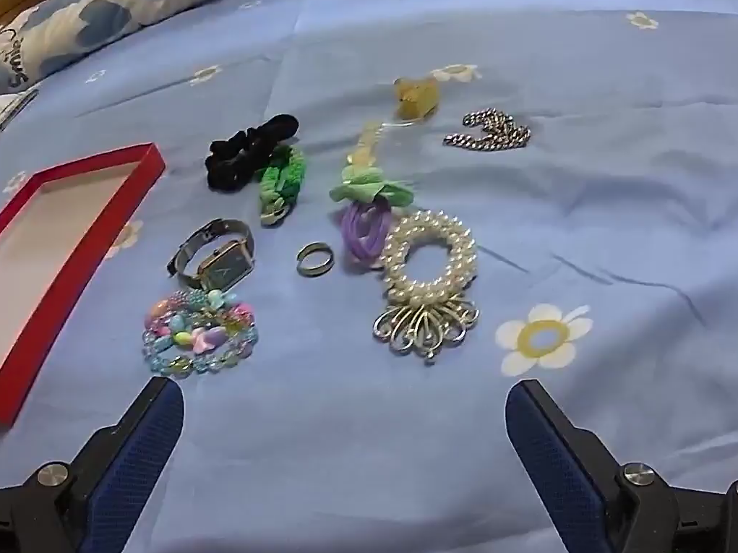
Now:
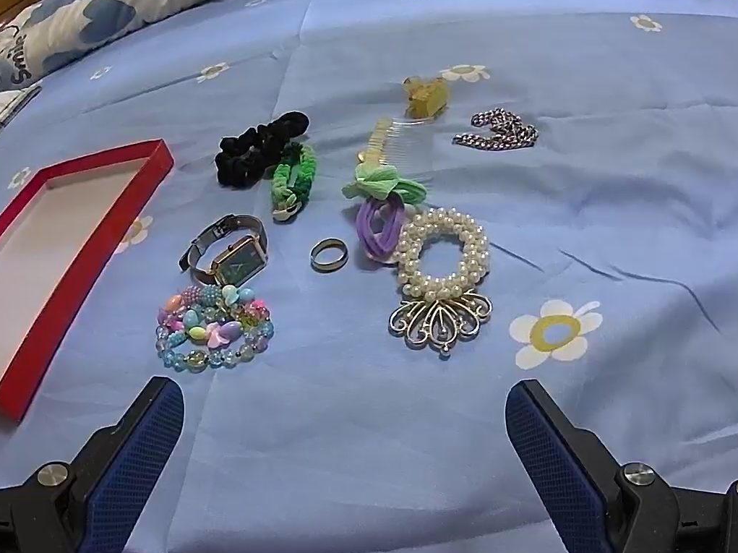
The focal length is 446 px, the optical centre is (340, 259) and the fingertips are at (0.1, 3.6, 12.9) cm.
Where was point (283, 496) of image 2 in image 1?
[265, 504]
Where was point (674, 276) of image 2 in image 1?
[666, 279]
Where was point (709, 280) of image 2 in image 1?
[703, 283]
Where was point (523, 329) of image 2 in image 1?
[510, 335]
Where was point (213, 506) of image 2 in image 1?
[199, 513]
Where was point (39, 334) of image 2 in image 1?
[29, 338]
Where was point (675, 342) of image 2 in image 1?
[667, 347]
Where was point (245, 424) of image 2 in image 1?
[230, 431]
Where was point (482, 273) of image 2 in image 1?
[469, 278]
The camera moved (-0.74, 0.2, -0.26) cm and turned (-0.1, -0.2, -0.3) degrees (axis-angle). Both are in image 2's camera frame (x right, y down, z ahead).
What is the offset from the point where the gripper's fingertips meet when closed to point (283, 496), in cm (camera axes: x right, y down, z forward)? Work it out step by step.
Match in image 1: (265, 504)
Lens distortion: too large to triangulate
Estimated depth ≈ 17.3 cm
Right of the camera ≈ -2.5 cm
Down from the camera ≈ 10.3 cm
From the fingertips = (right, down, depth) − fingertips = (-2.5, 10.3, 17.3) − (0.1, 3.6, 12.9) = (-2.6, 6.7, 4.4) cm
If I closed now, would that point be between the fingertips? no
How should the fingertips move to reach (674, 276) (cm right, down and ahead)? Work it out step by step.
Match in image 1: (666, 279)
Lens distortion: too large to triangulate
Estimated depth ≈ 18.6 cm
Right of the camera ≈ 17.6 cm
Down from the camera ≈ 0.9 cm
From the fingertips = (right, down, depth) − fingertips = (17.6, 0.9, 18.6) − (0.1, 3.6, 12.9) = (17.5, -2.7, 5.7) cm
If I closed now, would that point be between the fingertips? no
